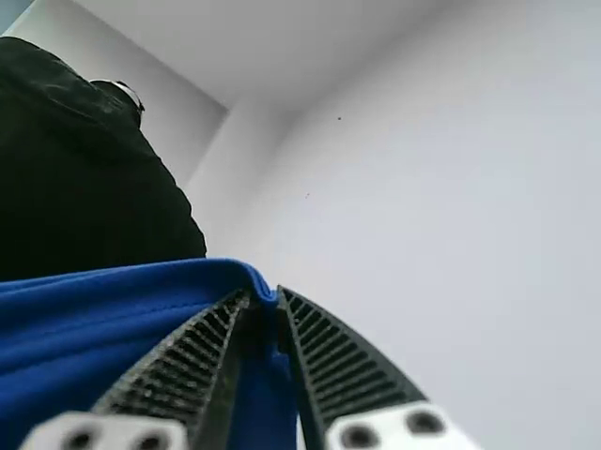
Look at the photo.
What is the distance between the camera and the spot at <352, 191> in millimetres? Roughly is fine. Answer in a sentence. The scene depth at the spot at <352, 191> is 662 mm.
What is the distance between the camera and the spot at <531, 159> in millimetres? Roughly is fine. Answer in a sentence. The scene depth at the spot at <531, 159> is 408 mm.
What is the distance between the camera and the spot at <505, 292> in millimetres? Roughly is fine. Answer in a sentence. The scene depth at the spot at <505, 292> is 355 mm.
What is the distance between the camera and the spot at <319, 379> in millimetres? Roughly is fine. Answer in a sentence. The scene depth at the spot at <319, 379> is 89 mm.
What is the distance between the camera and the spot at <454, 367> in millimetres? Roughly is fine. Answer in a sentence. The scene depth at the spot at <454, 367> is 358 mm.
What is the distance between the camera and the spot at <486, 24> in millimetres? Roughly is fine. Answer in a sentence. The scene depth at the spot at <486, 24> is 602 mm.
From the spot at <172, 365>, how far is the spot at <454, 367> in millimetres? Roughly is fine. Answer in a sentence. Going straight from the spot at <172, 365> to the spot at <454, 367> covers 324 mm.
